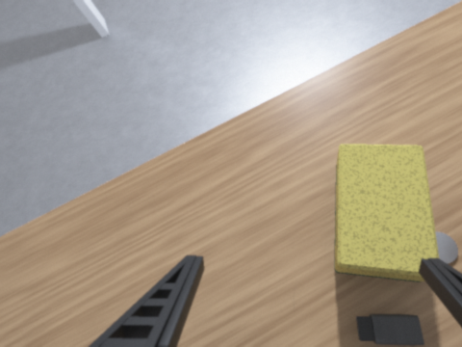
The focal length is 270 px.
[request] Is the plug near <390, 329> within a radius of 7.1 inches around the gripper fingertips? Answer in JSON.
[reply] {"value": true}
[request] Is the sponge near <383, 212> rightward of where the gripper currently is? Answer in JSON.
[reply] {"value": true}
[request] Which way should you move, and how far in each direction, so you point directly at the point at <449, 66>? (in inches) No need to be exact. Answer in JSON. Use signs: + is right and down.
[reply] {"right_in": 6, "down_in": -3}
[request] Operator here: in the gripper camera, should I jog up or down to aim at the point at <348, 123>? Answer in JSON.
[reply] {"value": "up"}
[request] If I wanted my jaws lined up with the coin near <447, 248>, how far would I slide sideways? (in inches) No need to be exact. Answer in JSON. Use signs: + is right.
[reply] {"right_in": 4}
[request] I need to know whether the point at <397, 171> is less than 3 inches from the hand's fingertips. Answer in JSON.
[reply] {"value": false}
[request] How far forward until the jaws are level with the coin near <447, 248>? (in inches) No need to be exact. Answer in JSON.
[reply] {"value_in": 4}
